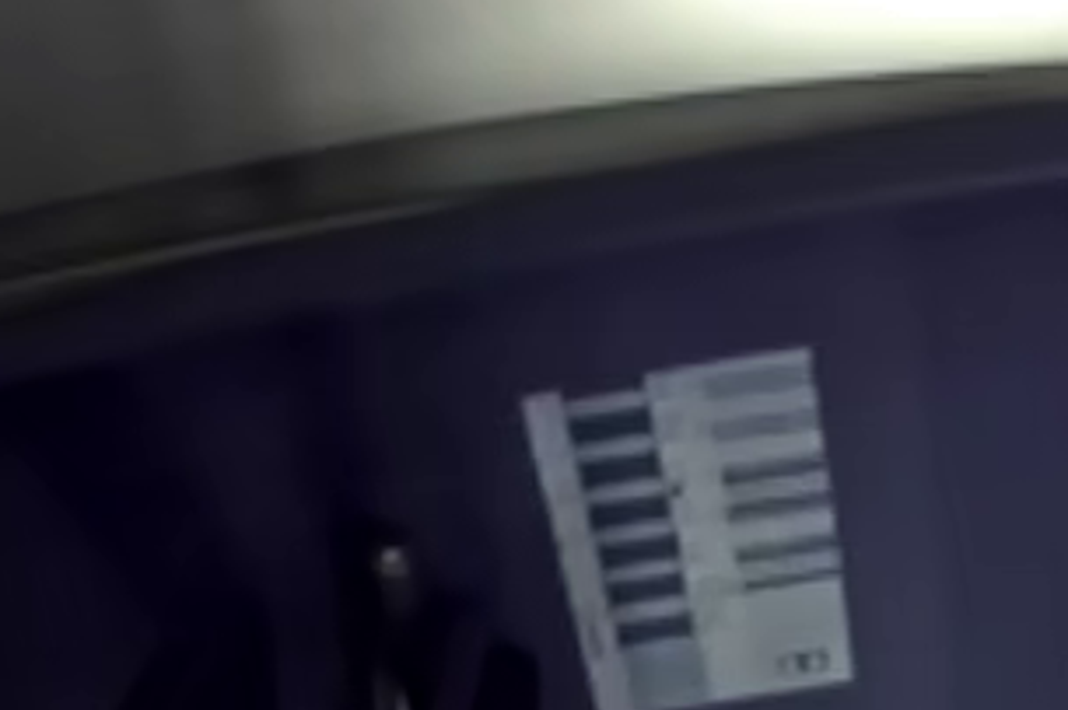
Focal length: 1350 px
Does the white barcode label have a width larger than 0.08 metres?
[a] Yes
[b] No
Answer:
[b] No
